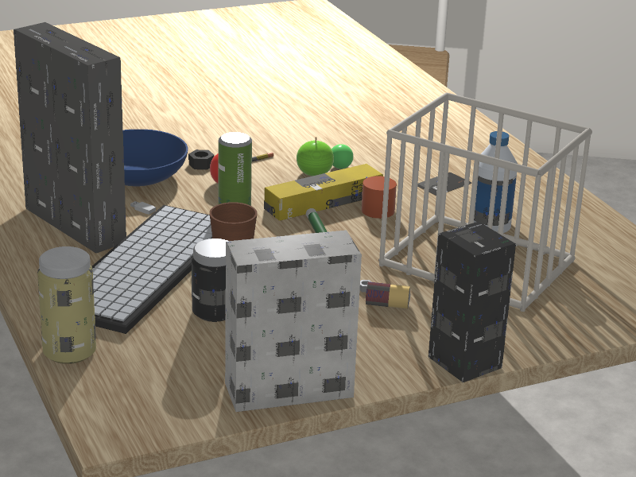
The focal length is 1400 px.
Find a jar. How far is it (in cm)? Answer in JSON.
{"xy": [209, 280], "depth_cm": 192.3}
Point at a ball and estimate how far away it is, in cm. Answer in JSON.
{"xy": [342, 156], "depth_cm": 240.3}
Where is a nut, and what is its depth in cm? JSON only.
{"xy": [200, 159], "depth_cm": 239.8}
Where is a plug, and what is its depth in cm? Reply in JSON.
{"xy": [143, 207], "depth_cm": 225.1}
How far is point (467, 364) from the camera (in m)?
1.83
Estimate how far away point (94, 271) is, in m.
2.04
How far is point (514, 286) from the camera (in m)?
2.08
